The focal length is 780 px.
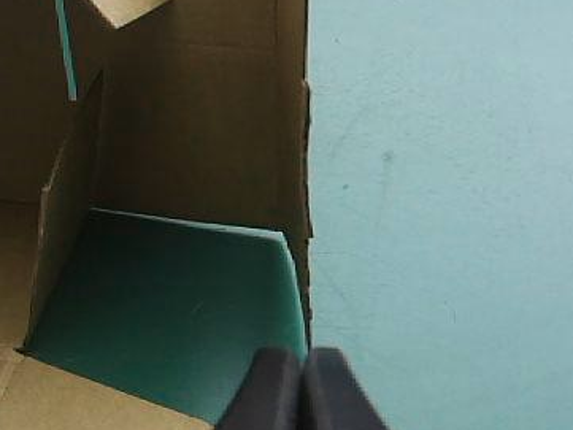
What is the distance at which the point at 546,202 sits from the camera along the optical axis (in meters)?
0.415

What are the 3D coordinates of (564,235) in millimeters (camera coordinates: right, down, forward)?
(140, 10, 395)

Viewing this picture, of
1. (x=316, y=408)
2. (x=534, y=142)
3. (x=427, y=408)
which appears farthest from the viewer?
(x=534, y=142)

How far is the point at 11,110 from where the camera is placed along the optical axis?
0.361 m

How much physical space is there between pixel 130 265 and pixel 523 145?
235 mm

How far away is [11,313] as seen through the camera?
35.3cm

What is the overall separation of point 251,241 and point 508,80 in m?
0.226

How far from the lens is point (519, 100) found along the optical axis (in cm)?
49.1

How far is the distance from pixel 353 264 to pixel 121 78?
0.139m

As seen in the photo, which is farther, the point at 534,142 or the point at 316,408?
the point at 534,142

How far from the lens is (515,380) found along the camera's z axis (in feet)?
1.072

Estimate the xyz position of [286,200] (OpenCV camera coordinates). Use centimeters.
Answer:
(0.0, -0.6, 35.3)

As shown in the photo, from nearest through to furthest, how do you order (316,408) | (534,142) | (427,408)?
(316,408) → (427,408) → (534,142)

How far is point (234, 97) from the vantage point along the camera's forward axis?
13.38 inches

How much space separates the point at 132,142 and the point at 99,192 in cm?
4.4

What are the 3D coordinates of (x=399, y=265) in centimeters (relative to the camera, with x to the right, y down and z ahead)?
(5.4, 2.5, 37.9)

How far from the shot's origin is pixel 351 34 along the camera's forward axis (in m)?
0.564

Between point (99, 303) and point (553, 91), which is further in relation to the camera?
point (553, 91)

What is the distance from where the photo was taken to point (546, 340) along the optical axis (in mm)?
343

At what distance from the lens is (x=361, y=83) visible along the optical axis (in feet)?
1.672

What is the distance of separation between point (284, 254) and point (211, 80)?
9.8 cm

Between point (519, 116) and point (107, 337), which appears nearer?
point (107, 337)

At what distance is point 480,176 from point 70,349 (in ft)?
0.767
